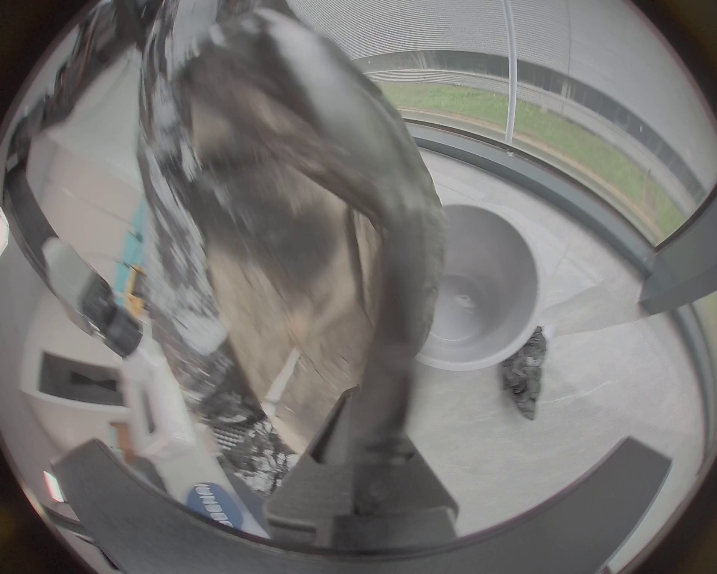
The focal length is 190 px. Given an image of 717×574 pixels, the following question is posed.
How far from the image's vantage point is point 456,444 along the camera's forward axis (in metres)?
0.33

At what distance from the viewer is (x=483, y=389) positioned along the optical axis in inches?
13.30

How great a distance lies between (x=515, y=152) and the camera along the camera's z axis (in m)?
0.39

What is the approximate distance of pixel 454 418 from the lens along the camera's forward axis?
34.7 cm

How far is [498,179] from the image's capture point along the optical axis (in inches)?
17.51

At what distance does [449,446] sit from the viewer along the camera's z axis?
1.089 ft

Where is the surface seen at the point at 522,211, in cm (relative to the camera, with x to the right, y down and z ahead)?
(43.4, -20.6, 39.7)

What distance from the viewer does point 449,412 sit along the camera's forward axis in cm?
35.4

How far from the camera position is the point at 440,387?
1.218ft

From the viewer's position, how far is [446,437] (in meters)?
0.34

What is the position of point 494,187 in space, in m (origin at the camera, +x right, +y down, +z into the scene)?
(0.390, -0.289, 0.444)
